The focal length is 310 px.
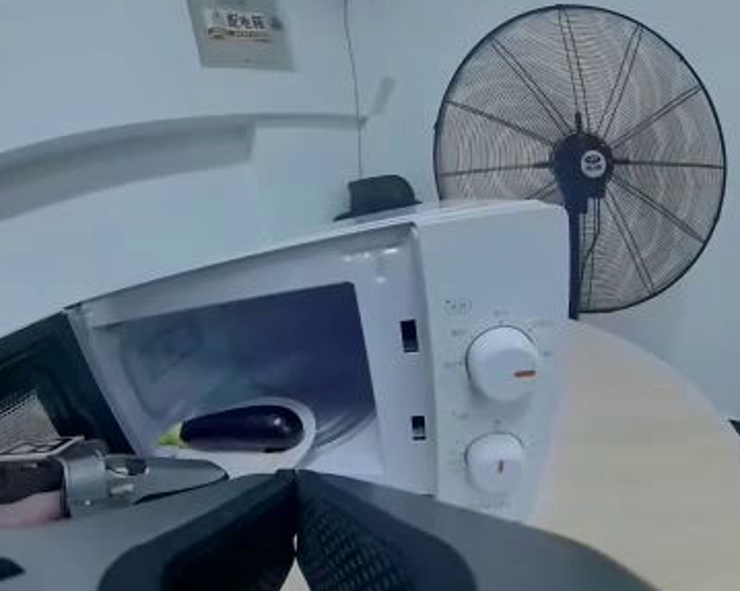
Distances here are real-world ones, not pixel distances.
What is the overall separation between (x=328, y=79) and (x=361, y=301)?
61.58 inches

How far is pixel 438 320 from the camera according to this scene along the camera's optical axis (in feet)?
0.570

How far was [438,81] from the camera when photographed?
1.330 metres

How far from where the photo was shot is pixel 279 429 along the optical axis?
0.263 metres

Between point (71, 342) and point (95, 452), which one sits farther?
point (71, 342)

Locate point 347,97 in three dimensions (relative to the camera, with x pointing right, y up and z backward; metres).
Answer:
(-0.076, 0.993, -1.443)

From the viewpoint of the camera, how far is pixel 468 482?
20.6 cm

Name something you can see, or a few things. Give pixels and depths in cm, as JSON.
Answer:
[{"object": "open microwave", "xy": [446, 346], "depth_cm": 17.8}]

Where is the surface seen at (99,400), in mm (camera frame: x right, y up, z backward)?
(-287, -114, -244)

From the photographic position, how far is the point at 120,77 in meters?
0.691

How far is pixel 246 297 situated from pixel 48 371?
0.758 ft

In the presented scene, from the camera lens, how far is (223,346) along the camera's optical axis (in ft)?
1.649

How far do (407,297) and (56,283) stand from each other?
1122 mm

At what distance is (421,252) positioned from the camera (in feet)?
0.544

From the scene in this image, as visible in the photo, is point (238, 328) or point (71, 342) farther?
point (238, 328)

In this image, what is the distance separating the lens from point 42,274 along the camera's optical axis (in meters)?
0.647

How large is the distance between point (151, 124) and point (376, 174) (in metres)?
1.106

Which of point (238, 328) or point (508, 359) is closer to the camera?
point (508, 359)
